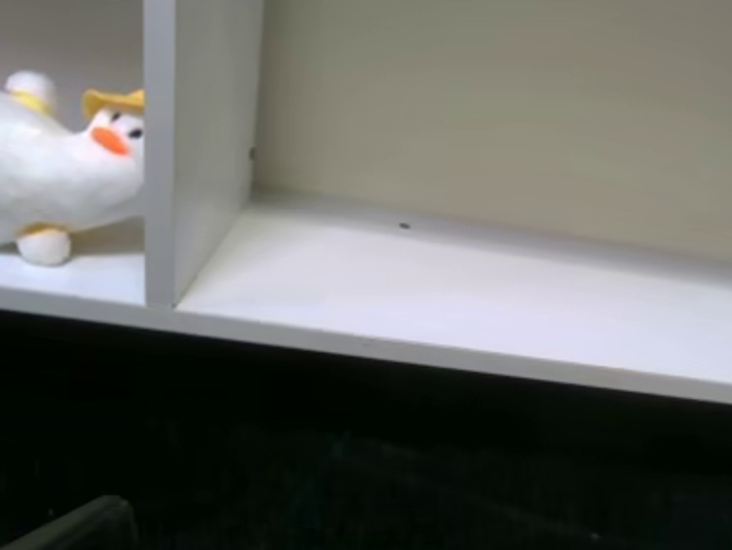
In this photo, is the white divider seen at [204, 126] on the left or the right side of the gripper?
Left
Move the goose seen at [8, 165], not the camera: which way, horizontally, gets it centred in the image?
Right
